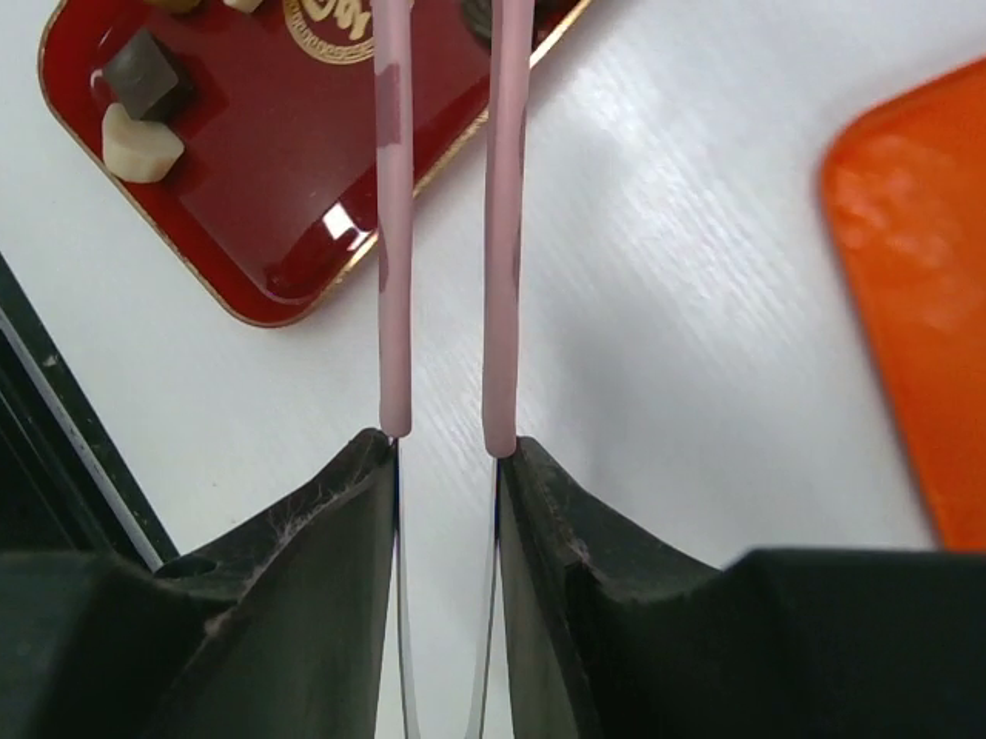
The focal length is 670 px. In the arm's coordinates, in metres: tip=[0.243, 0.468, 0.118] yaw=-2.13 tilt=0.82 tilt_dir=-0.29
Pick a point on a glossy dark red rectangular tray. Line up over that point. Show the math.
Glossy dark red rectangular tray: pixel (261, 207)
Going straight down, the gripper lands at: (529, 390)
Offset right in the image ~ -0.115 m
Offset up in the image ~ 0.072 m
Image right, in the arm's axes = (cos(yaw), sin(yaw)) = (cos(-2.13), sin(-2.13)) = (-0.531, -0.848)
Image up, in the arm's axes = (-sin(yaw), cos(yaw)) = (0.848, -0.531)
Move = offset right * image right + offset up * image up = -0.115 * (-0.531, -0.848) + 0.072 * (0.848, -0.531) = (0.122, 0.059) m
Target = tip + move = (0.243, 0.468) + (0.122, 0.059) = (0.365, 0.527) m
Length of the move = sqrt(0.122**2 + 0.059**2) = 0.136 m
Lined up before moving (within 0.02 m)? 0.136 >= 0.02, so no
